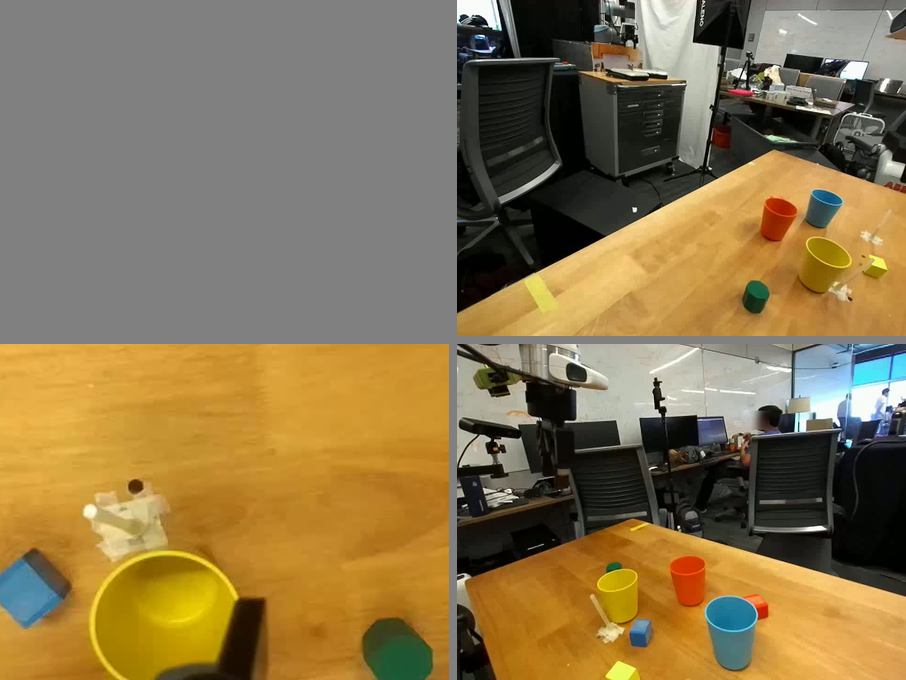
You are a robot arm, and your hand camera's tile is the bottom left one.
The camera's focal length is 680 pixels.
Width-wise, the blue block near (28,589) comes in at 0.04 m.
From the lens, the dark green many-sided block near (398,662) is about 0.43 m away.
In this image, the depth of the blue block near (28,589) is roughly 0.39 m.
